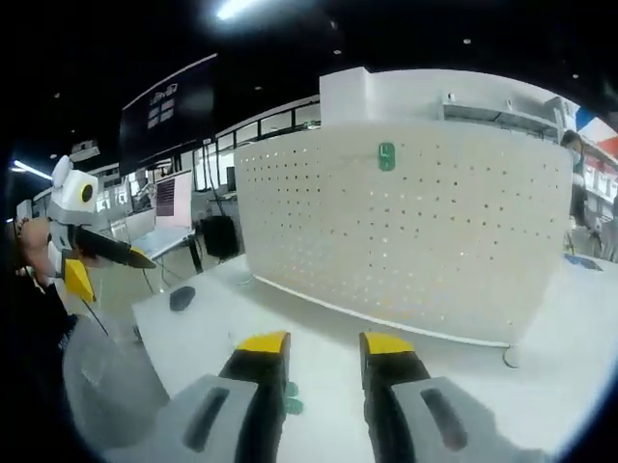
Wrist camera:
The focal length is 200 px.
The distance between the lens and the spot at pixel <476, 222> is 0.23 meters.
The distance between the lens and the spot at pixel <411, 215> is 0.29 meters.
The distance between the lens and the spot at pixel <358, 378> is 0.26 meters.
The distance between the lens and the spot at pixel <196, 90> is 0.46 meters.
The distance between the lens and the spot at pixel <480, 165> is 0.21 meters.
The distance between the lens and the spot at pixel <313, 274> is 0.44 meters.
